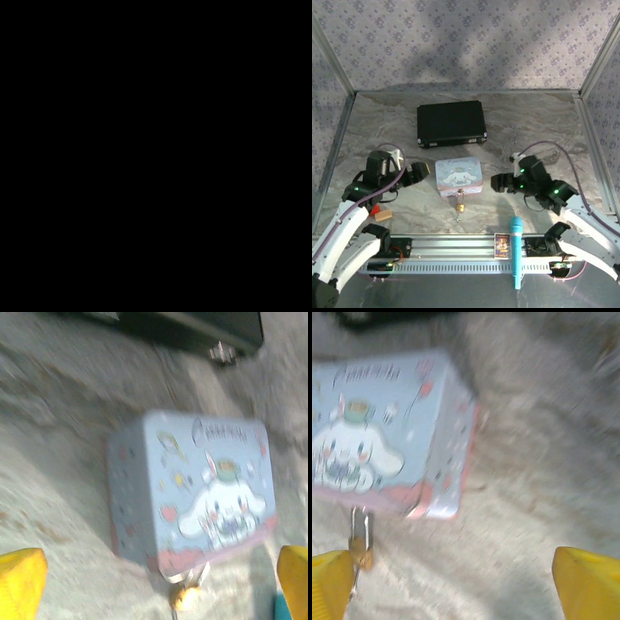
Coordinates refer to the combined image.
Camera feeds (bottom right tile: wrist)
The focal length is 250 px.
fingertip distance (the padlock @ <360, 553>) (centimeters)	19
